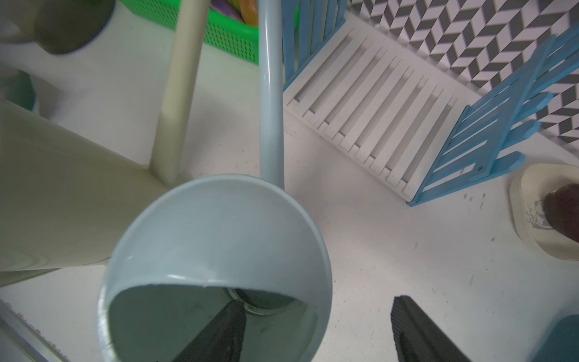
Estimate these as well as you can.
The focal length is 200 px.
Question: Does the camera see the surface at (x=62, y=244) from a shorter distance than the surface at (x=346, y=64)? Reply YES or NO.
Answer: YES

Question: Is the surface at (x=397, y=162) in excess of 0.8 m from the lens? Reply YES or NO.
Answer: NO

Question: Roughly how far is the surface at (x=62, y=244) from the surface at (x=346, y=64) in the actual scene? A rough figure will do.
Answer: roughly 0.43 m

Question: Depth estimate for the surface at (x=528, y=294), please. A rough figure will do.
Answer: roughly 0.31 m

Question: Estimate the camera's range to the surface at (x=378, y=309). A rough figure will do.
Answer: roughly 0.29 m

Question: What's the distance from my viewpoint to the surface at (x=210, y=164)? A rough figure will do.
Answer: roughly 0.32 m

